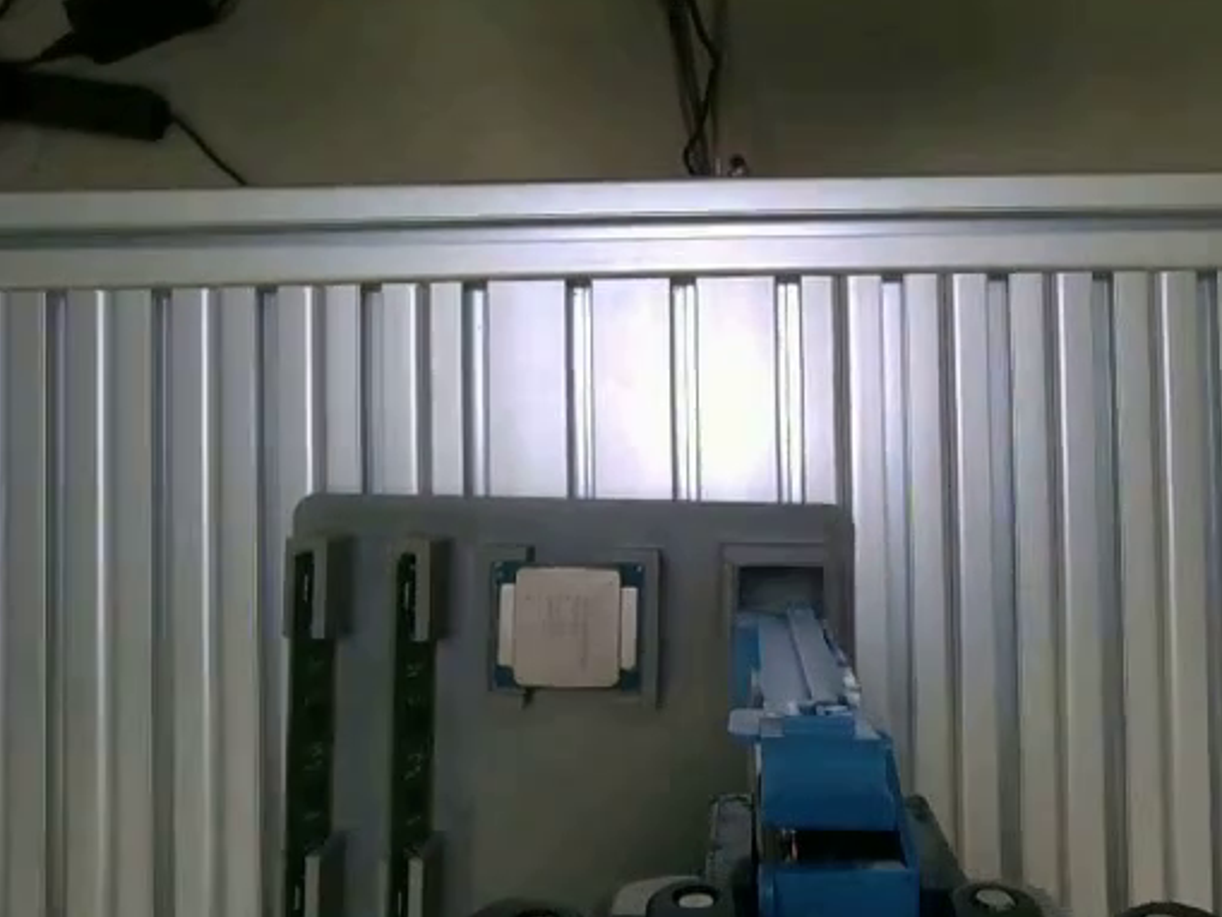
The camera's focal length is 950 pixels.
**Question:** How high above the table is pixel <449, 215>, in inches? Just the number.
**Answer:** 0.0

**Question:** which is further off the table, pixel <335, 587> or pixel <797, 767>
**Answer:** pixel <797, 767>

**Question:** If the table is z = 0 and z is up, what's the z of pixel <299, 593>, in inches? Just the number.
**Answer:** 1.4

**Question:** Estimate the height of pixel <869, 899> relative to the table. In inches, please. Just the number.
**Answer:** 9.6

